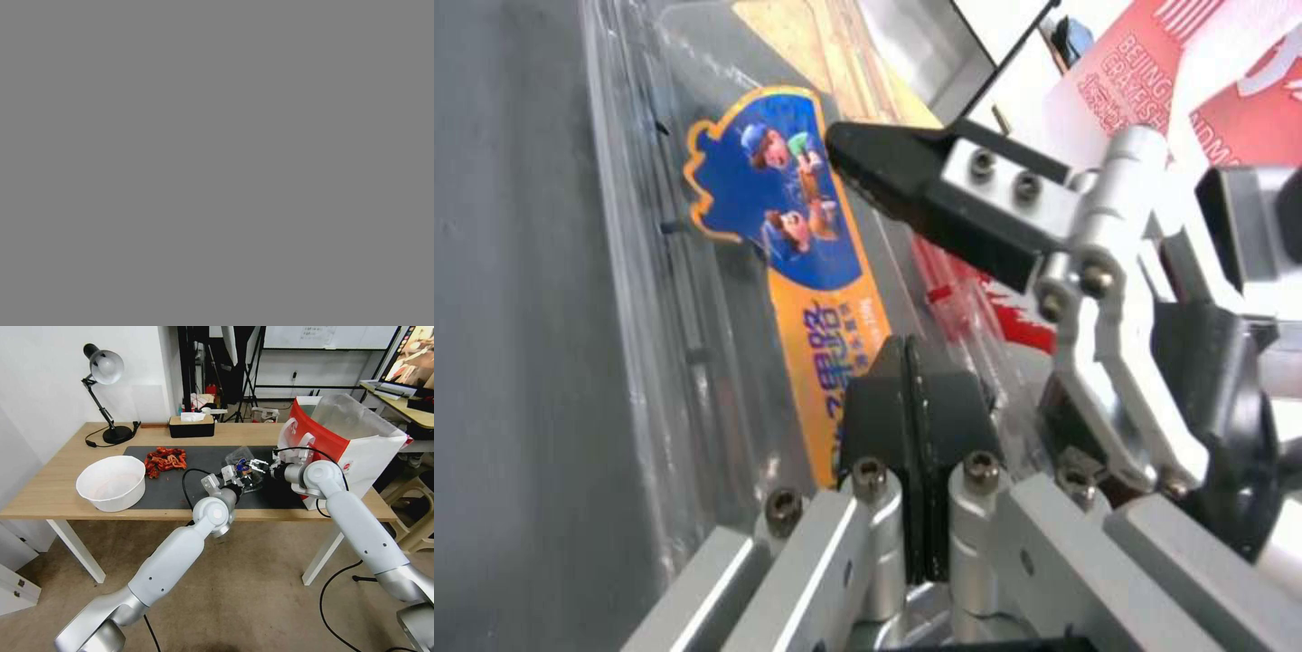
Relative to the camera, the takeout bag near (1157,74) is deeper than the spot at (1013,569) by 5.7 in.
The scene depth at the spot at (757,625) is 2.4 in.
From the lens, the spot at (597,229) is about 5.9 in away.
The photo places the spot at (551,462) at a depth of 4.3 in.
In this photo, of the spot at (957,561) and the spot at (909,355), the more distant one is the spot at (909,355).
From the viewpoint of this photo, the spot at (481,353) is 4.3 in away.
